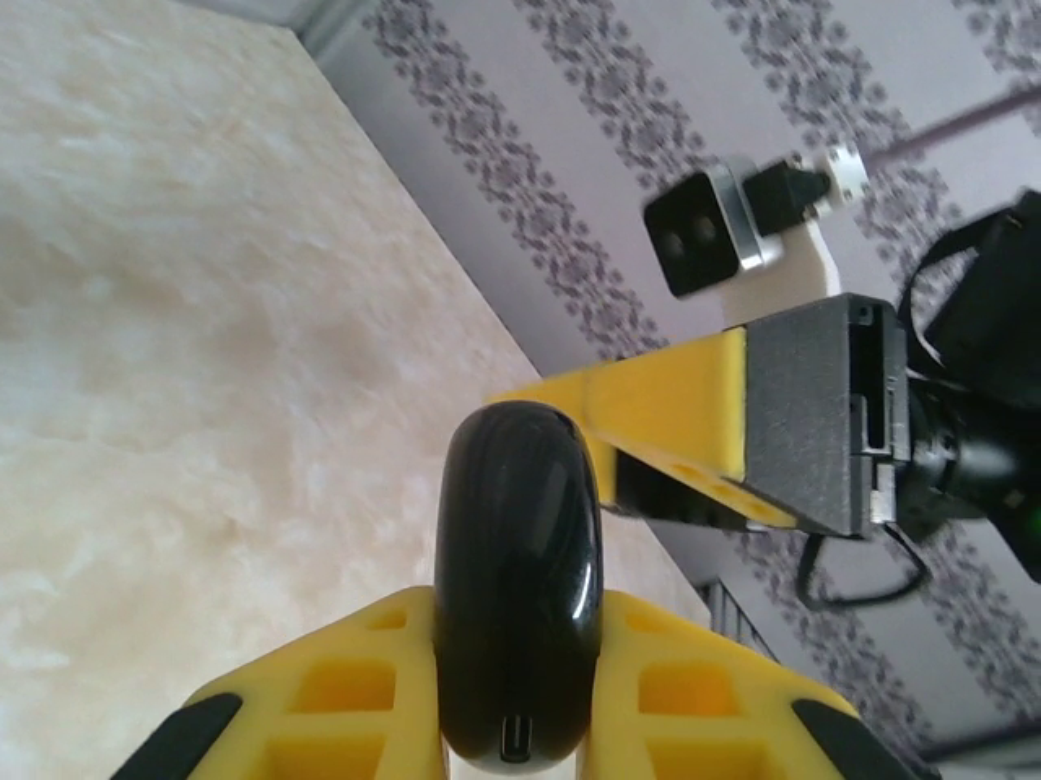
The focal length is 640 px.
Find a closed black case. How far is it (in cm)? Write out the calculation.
Location: (518, 585)
Edges: (435, 582), (602, 582)
Apparent size = 602 − 435 = 167 px
Physical size ≈ 1.9 cm
Distance from the camera = focal length × physical size ÷ apparent size = 640 × 1.9 ÷ 167 = 7.3 cm
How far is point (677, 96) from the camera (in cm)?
57.3
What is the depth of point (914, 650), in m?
0.662
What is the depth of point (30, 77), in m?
0.330
